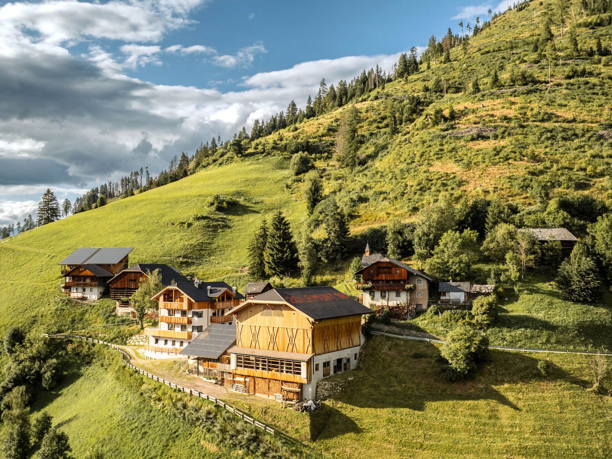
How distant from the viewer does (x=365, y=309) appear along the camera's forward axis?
44.8 m

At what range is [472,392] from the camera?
3713 centimetres

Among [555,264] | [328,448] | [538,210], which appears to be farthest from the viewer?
[538,210]

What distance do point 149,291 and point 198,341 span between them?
18638mm

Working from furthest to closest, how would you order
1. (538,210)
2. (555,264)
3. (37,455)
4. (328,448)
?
(538,210), (555,264), (37,455), (328,448)

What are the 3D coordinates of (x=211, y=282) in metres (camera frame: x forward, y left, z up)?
(61.95, 14.49, -8.18)

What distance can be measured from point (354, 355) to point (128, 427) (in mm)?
23648

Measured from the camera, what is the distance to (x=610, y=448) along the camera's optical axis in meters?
32.3

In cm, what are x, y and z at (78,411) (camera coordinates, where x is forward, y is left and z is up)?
(4618, 2596, -2078)

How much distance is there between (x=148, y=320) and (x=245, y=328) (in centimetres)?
2781

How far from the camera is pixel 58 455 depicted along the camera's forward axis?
36.0 metres

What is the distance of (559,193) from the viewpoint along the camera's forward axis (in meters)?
72.0

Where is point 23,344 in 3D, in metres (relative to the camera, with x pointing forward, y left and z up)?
(60.67, 42.28, -17.19)

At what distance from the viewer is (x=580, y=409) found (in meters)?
34.9

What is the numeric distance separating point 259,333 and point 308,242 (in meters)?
31.1

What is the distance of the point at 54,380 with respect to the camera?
53739 mm

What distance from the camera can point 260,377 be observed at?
1553 inches

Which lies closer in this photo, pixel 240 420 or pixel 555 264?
pixel 240 420

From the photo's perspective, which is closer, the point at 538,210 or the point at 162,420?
the point at 162,420

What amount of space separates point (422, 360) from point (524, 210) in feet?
134

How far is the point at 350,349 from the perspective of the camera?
42434 mm

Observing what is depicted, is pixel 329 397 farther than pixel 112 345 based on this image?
No

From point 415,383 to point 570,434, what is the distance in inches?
496
